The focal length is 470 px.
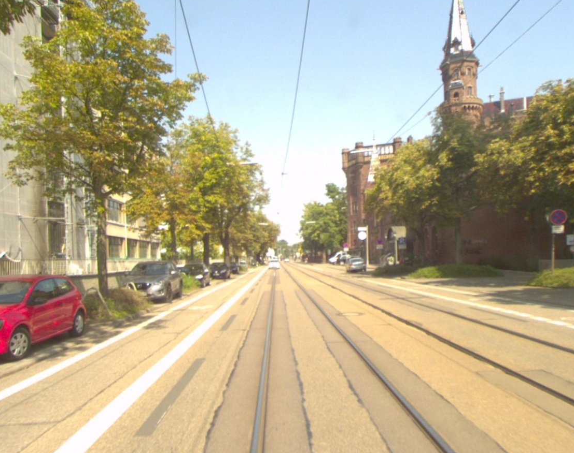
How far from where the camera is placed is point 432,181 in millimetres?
30499

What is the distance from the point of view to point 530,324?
410 inches

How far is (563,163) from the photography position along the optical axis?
1761 cm

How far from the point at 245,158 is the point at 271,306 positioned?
22195mm

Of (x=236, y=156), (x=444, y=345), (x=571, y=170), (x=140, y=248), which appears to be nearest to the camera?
(x=444, y=345)

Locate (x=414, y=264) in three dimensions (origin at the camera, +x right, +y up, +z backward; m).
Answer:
(12.04, -3.69, -44.68)

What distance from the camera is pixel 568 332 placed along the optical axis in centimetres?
922

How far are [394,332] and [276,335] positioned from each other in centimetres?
252

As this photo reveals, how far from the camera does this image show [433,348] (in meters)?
8.12

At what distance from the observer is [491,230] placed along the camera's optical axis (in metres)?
40.8

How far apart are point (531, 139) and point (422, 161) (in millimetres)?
11943

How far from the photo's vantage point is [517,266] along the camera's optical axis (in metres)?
33.7

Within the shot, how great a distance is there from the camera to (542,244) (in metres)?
39.1

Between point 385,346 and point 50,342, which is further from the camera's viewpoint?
point 50,342

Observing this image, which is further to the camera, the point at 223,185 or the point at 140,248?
the point at 140,248

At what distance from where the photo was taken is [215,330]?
434 inches

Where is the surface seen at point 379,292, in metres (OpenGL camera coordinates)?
(4.07, -2.96, -20.72)

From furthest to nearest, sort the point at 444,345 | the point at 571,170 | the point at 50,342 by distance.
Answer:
the point at 571,170 > the point at 50,342 > the point at 444,345

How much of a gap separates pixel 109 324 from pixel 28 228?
1628cm

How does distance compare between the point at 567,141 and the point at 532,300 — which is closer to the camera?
the point at 532,300

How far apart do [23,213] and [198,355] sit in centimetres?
2160

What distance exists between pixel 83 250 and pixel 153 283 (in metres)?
17.9

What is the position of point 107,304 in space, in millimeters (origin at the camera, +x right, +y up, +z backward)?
(-5302, -2337, -13744)
